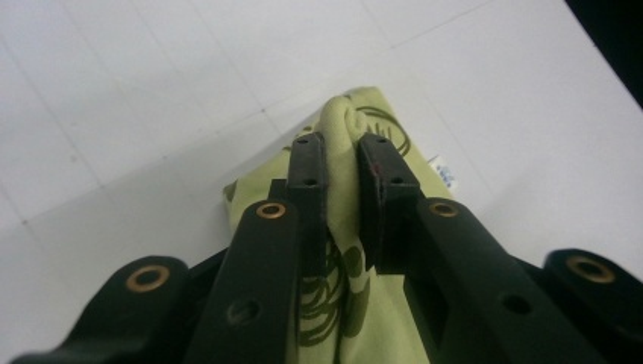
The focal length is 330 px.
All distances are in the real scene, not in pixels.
dist pixel (102, 55) to pixel (226, 102): 6.4 centimetres
pixel (102, 55) depth: 16.6 centimetres
camera-to-pixel (422, 219) distance: 7.7 centimetres
pixel (577, 85) depth estimate: 33.7 centimetres
measured depth of pixel (55, 32): 16.0 centimetres
sensor-to-pixel (200, 203) distance: 16.6 centimetres
pixel (190, 169) z-depth: 16.8 centimetres
